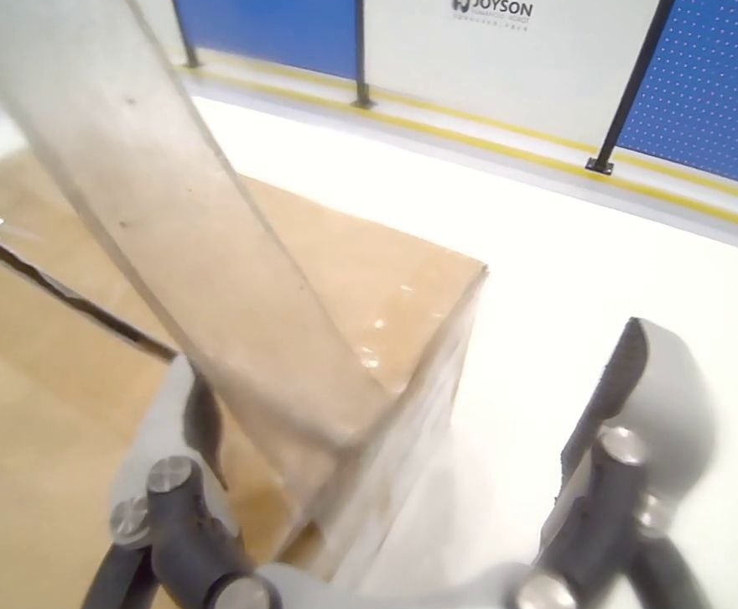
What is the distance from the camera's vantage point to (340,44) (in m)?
2.552

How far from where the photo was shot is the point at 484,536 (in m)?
0.256

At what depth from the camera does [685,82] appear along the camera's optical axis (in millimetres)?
1719

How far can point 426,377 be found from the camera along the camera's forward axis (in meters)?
0.160

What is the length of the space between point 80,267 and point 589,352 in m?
0.373

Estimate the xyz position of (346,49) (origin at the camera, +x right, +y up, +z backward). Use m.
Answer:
(-0.141, 1.534, -2.549)

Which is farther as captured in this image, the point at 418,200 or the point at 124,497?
the point at 418,200

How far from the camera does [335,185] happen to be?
539mm

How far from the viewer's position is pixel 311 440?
127 mm

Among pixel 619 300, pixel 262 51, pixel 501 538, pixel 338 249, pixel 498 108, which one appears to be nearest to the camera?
pixel 338 249

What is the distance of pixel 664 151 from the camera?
1.939m

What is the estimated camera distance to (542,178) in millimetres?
2046

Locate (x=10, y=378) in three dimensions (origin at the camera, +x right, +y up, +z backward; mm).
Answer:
(-142, -29, -163)

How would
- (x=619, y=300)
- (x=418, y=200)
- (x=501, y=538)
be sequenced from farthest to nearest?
(x=418, y=200) → (x=619, y=300) → (x=501, y=538)

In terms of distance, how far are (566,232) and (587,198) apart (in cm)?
174.4

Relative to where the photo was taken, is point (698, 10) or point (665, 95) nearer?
point (698, 10)

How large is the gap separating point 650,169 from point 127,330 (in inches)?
100.17

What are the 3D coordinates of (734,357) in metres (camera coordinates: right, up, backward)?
(0.343, -0.049, -0.338)

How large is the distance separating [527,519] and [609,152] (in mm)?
2343

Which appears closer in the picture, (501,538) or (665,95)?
(501,538)

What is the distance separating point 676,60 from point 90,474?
2.418m

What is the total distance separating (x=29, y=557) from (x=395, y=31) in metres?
2.731

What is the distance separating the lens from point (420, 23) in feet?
7.299
